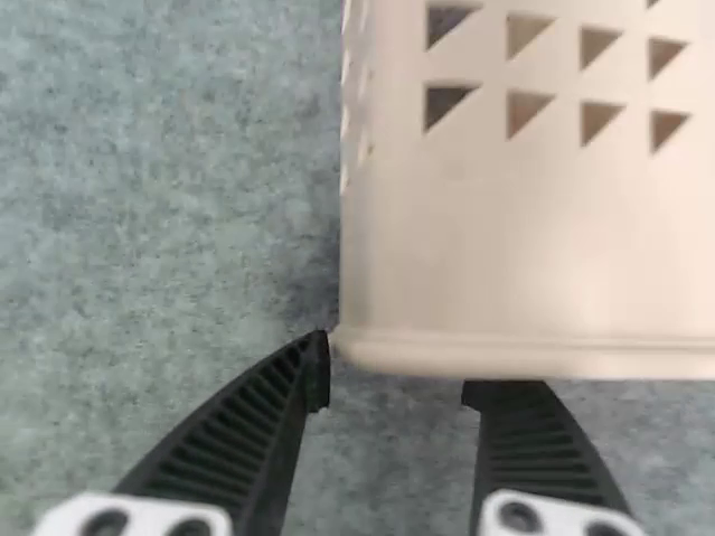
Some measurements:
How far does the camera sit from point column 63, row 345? 14.4 cm
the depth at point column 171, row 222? 15.2 cm
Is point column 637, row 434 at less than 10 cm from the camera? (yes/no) No
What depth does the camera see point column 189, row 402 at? 14.6 cm
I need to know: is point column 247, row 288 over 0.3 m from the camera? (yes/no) No
